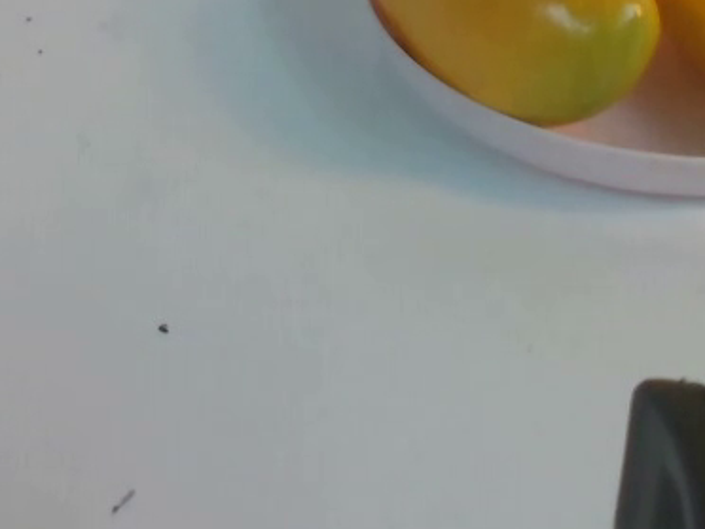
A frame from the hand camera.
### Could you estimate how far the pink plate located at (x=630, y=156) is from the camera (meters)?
around 0.307 meters

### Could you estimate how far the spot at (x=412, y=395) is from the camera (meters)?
around 0.273 meters

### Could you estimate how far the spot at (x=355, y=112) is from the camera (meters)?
around 0.350 meters

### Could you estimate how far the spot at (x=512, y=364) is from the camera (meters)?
around 0.280 meters

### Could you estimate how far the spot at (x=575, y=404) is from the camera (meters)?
around 0.273 meters

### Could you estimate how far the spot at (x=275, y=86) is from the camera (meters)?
around 0.358 meters

